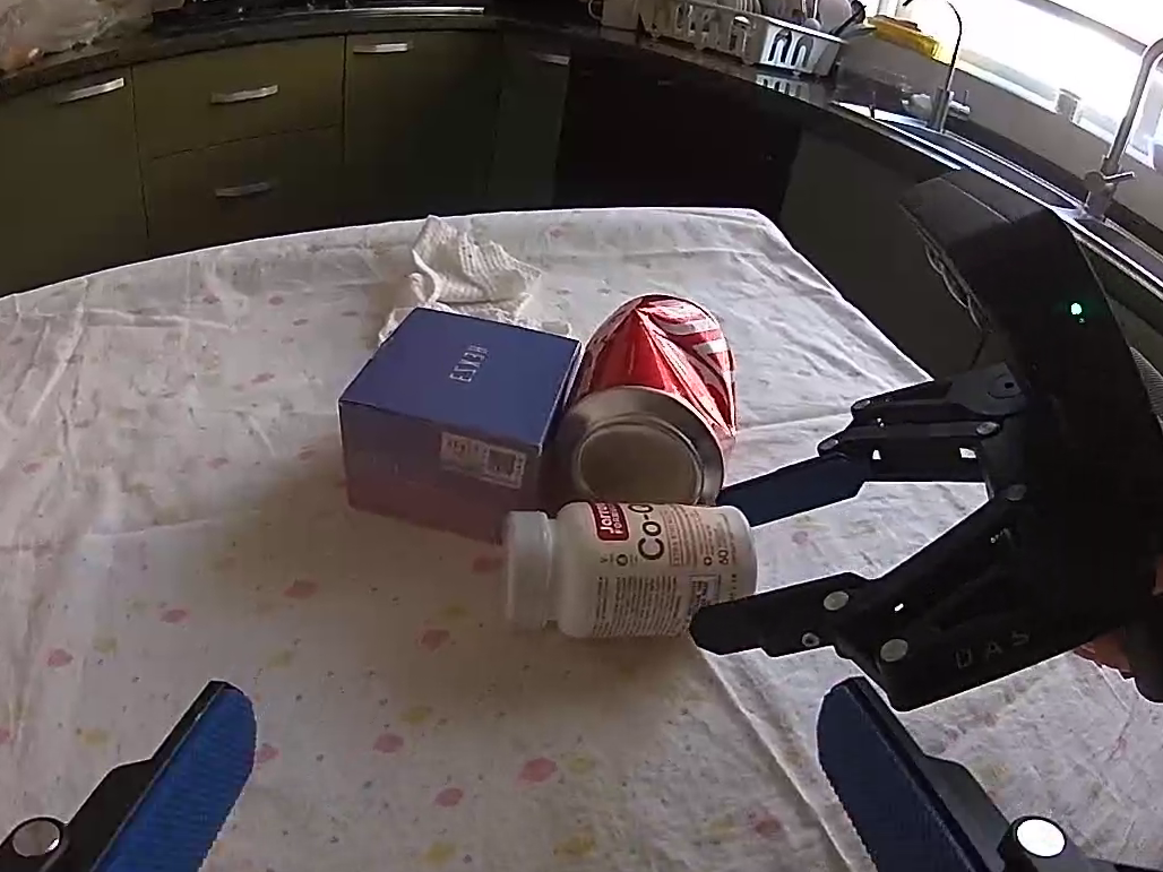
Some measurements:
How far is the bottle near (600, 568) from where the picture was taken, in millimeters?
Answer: 217
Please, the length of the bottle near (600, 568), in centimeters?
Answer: 8.3
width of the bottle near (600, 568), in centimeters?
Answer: 4.3
